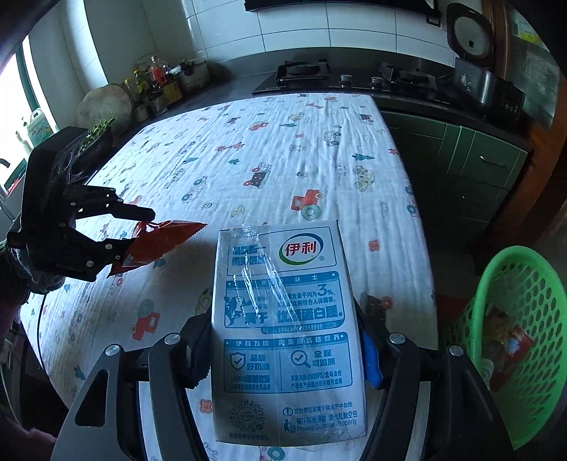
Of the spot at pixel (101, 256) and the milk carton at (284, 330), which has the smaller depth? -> the milk carton at (284, 330)
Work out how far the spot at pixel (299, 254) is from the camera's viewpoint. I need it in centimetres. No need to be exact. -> ~11 centimetres
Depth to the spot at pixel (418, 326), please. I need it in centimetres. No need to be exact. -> ~14 centimetres
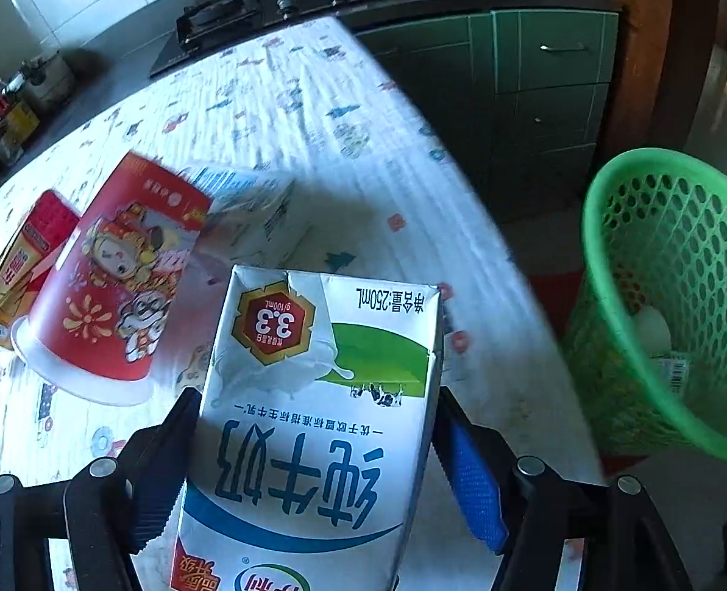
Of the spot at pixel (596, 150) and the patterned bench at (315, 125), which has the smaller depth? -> the patterned bench at (315, 125)
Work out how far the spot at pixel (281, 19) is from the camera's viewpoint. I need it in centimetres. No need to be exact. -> ~58 centimetres
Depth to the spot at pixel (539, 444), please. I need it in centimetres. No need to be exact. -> ~15 centimetres
